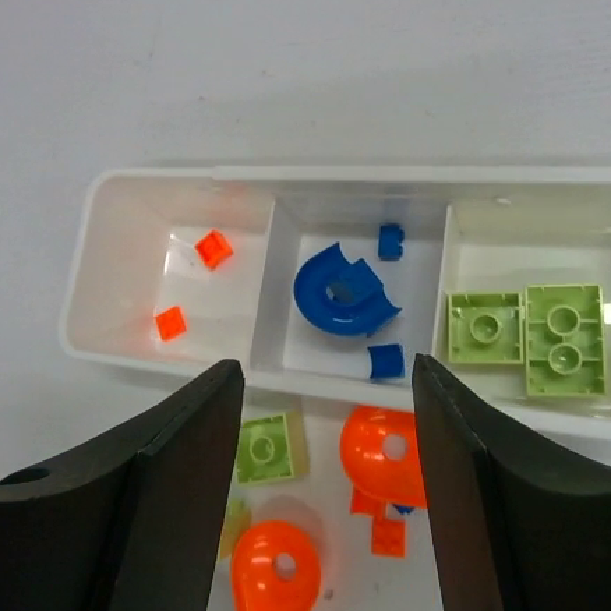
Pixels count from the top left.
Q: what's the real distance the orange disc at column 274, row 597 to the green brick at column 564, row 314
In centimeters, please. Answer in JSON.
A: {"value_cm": 19.0}
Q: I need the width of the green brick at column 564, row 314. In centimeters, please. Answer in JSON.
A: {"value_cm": 3.0}
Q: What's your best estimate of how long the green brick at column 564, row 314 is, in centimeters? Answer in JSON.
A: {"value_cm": 4.6}
